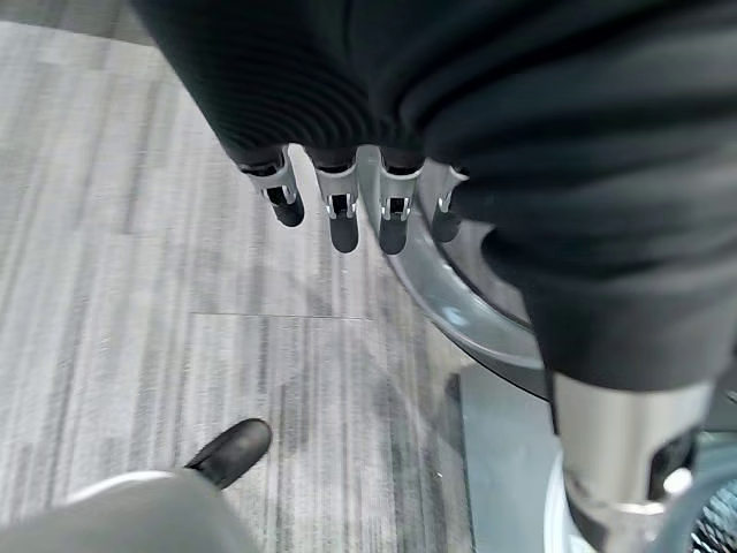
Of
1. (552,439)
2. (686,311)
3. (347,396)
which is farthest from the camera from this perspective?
(347,396)

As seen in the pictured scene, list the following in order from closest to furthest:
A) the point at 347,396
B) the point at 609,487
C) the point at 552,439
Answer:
the point at 609,487 → the point at 552,439 → the point at 347,396

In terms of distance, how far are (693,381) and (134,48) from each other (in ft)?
2.908

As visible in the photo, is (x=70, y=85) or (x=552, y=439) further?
(x=70, y=85)

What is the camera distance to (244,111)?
0.256ft

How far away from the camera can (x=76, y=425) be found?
0.470 m

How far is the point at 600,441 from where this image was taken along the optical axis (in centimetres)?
7.3

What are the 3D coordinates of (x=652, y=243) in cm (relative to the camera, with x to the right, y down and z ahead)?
(4.0, -0.8, 5.2)

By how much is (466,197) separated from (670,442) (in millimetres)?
62

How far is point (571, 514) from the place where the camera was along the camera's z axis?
9.3cm

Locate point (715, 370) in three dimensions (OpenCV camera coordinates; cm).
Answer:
(5.9, 1.3, 6.3)

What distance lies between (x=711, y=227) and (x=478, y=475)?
56.3cm

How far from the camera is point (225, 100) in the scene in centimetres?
7.4

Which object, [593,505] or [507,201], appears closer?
[507,201]

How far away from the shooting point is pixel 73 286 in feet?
1.676

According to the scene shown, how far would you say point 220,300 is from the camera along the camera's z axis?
0.563m

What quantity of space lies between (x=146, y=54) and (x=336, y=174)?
750 millimetres

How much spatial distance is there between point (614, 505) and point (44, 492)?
620 mm

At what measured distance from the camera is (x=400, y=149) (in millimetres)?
88

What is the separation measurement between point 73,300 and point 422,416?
1.788 ft

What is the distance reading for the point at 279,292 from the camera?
59.2cm

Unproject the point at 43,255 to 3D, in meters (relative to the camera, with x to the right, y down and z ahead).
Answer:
(-0.472, -0.061, 0.510)
